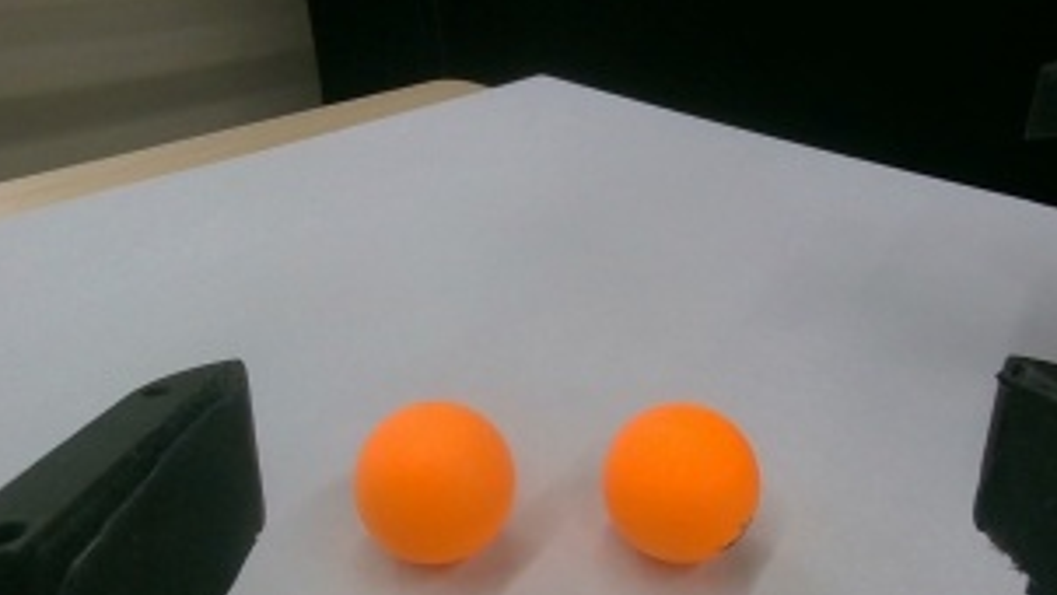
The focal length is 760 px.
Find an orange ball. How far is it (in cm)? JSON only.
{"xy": [432, 474], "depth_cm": 17.6}
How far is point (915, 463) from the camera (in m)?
0.239
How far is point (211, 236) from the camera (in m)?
0.339
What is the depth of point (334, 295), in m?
0.303
